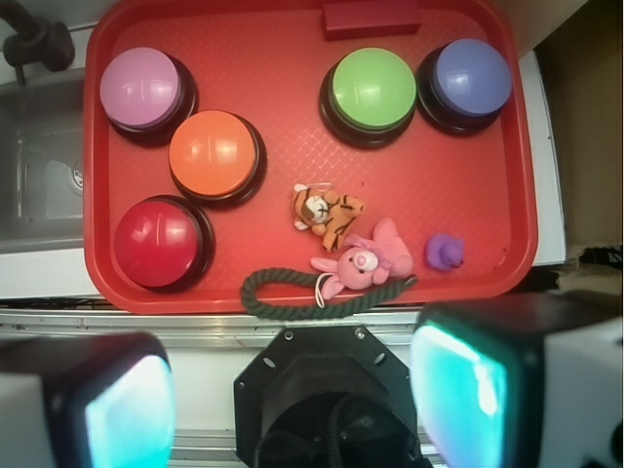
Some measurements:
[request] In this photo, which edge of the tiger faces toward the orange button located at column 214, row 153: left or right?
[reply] Left
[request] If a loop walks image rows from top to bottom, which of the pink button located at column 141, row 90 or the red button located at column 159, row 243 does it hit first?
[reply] The pink button
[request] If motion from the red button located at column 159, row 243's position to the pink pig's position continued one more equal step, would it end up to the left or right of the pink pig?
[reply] Right
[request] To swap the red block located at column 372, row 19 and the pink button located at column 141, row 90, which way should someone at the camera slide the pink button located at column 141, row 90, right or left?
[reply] Right
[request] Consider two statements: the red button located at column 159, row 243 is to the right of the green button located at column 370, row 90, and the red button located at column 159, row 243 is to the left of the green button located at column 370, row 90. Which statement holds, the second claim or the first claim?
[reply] The second claim
